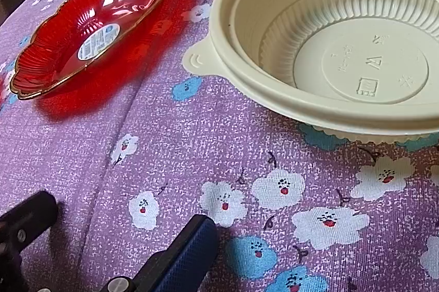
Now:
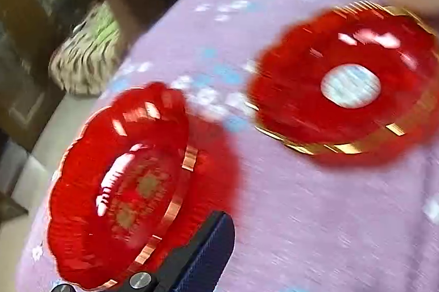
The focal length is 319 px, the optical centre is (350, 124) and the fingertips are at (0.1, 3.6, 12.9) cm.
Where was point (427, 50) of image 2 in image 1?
out of view
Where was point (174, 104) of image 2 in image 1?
out of view
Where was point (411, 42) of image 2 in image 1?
out of view
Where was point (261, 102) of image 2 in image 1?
[23, 67]
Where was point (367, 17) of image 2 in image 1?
out of view
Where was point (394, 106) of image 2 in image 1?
[112, 47]
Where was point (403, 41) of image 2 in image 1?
out of view
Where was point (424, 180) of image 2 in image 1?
[118, 120]
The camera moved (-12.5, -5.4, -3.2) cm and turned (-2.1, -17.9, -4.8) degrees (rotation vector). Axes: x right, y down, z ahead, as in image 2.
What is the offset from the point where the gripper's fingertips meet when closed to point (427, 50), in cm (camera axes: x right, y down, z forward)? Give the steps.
In image 1: out of view, so can't triangulate
Estimated depth ~ 24.0 cm
Right of the camera ~ 6.0 cm
Down from the camera ~ -5.8 cm
Offset = (right, down, depth) - fingertips = (6.0, -5.8, 24.0) - (0.1, 3.6, 12.9) = (5.9, -9.4, 11.1) cm
Is that point where the fingertips would close? no
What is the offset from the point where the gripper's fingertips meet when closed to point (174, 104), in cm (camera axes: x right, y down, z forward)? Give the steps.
In image 1: out of view, so can't triangulate
Estimated depth ~ 24.3 cm
Right of the camera ~ -15.0 cm
Down from the camera ~ -1.8 cm
Offset = (right, down, depth) - fingertips = (-15.0, -1.8, 24.3) - (0.1, 3.6, 12.9) = (-15.1, -5.4, 11.4) cm
Is that point where the fingertips would close? no
